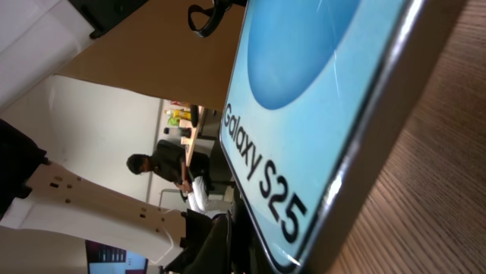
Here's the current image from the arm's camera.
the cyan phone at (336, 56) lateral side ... right
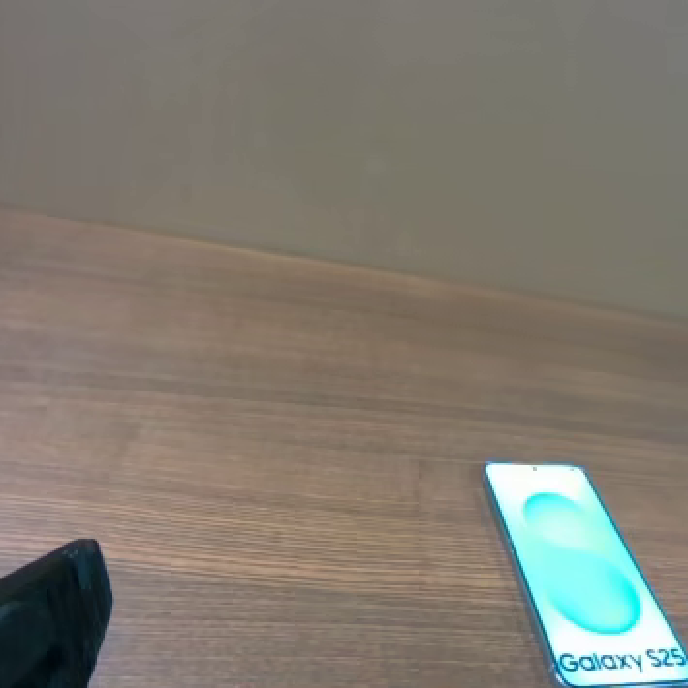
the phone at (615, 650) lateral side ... right
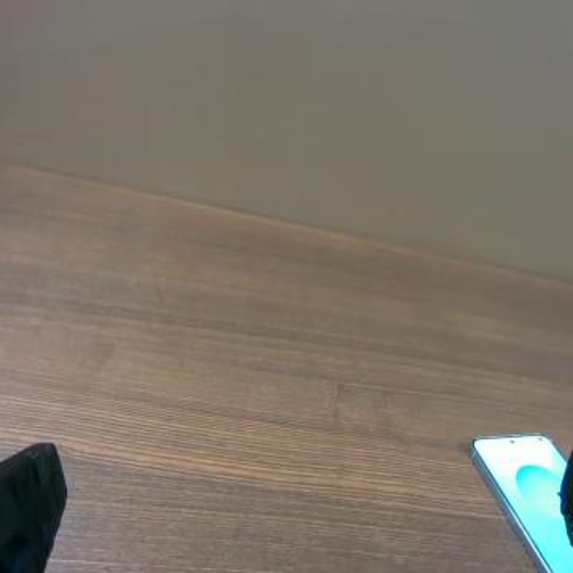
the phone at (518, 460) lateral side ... right
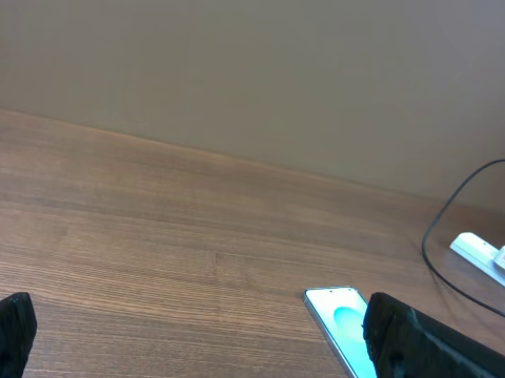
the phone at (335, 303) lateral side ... right
